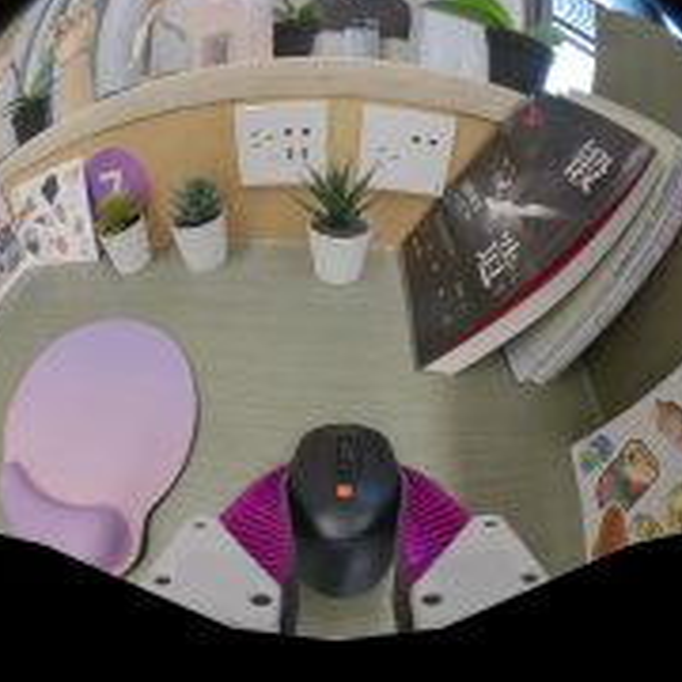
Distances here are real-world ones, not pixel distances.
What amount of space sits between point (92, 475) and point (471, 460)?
10.84 inches

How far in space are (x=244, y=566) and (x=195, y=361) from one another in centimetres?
20.9

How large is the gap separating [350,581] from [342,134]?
33.7 cm

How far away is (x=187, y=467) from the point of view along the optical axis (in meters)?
0.20

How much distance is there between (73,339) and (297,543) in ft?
1.00

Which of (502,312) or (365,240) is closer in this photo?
(502,312)

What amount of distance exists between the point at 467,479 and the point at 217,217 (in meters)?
0.32

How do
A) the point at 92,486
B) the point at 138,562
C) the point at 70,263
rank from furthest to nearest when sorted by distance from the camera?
the point at 70,263
the point at 92,486
the point at 138,562

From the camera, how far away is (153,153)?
27.8cm

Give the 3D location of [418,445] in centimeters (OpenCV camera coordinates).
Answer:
(5.4, 7.2, 21.8)

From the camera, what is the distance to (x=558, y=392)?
0.816ft

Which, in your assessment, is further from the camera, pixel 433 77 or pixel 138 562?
pixel 433 77

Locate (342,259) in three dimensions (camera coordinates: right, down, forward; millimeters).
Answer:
(2, -74, 297)

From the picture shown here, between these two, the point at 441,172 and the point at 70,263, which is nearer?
the point at 441,172

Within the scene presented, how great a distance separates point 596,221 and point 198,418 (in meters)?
0.29

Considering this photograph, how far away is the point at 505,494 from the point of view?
0.19 meters

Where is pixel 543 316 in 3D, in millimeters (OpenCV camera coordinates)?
(160, -19, 227)

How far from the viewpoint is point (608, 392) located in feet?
0.74

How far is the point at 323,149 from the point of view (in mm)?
280

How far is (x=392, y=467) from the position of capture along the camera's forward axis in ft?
0.42

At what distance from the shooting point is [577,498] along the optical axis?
0.18 meters

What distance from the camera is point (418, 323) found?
0.913ft

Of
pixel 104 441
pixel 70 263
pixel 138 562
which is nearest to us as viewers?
pixel 138 562
